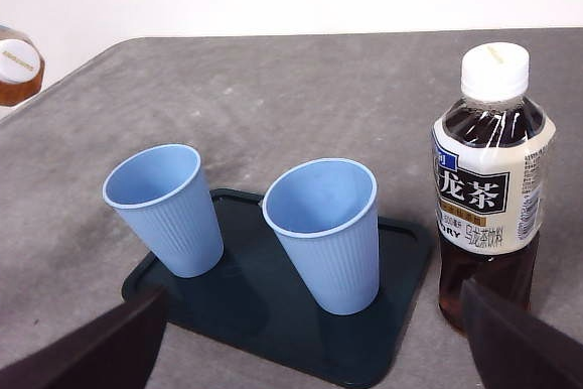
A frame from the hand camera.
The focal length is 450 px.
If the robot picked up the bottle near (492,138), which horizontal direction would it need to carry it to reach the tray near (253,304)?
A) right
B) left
B
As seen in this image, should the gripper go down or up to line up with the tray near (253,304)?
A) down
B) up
A
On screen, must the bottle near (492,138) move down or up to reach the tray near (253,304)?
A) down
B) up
A
